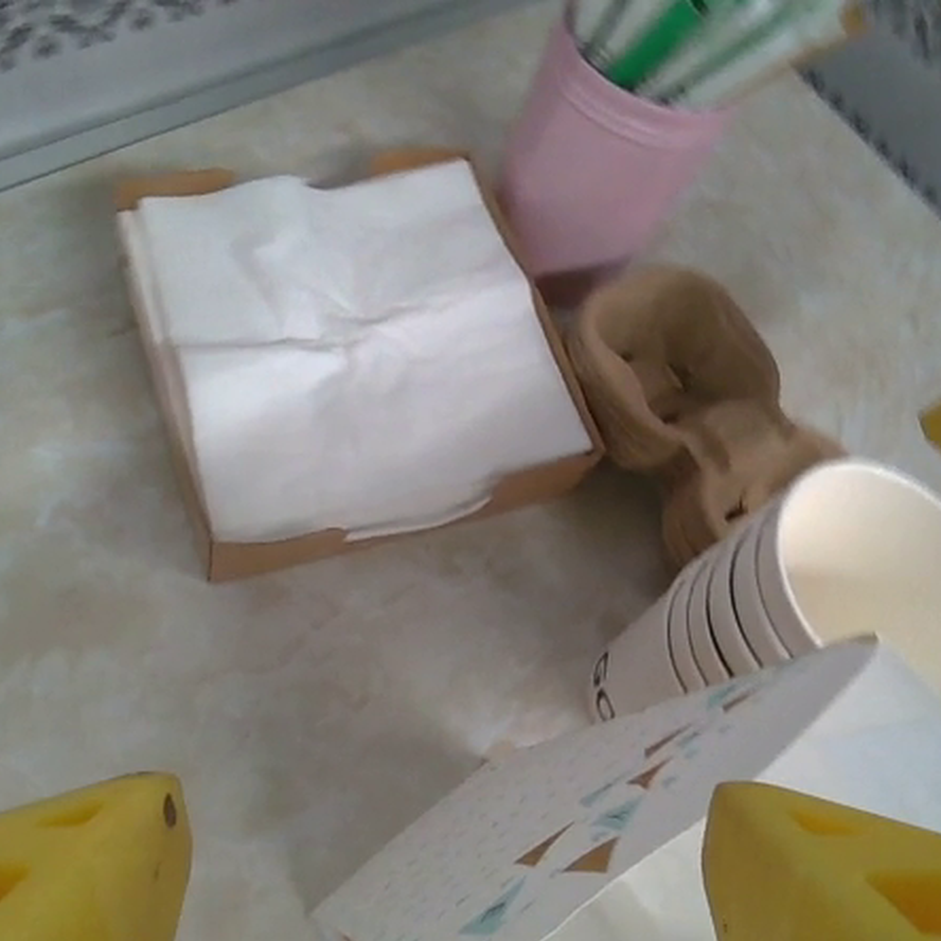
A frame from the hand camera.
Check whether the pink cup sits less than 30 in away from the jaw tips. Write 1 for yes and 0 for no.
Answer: 1
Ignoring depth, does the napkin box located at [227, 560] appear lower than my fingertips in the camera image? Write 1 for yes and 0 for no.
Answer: 0.
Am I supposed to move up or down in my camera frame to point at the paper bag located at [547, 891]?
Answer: Camera frame says down.
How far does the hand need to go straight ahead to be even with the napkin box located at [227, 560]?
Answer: About 11 in.
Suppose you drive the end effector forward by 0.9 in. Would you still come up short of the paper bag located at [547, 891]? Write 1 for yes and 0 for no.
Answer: 1
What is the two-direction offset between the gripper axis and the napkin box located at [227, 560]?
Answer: It's 4 in to the left and 5 in down.
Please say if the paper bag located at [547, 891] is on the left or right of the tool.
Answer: Right, judging by the image.
